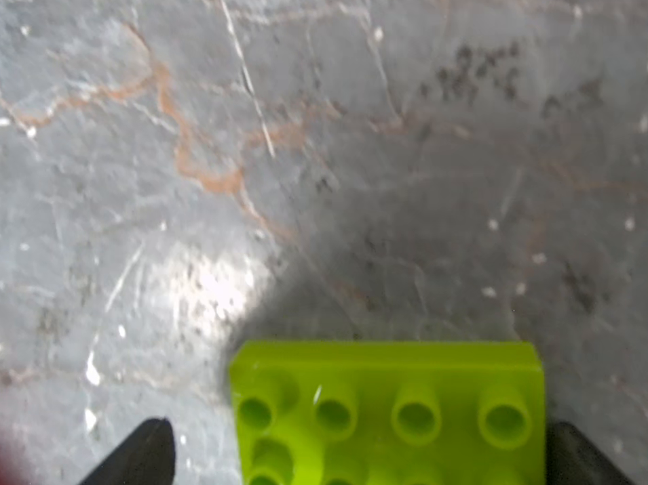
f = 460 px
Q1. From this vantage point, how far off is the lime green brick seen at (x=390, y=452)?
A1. approx. 0.093 m

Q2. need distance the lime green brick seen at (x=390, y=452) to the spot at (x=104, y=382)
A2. approx. 0.075 m

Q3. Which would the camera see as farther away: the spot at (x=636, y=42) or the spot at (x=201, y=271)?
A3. the spot at (x=201, y=271)

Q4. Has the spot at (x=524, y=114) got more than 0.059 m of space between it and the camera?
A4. yes

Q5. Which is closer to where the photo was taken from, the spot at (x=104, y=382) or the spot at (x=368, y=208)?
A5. the spot at (x=368, y=208)

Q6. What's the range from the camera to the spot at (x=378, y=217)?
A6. approx. 0.094 m

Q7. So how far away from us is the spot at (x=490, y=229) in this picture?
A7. approx. 0.089 m

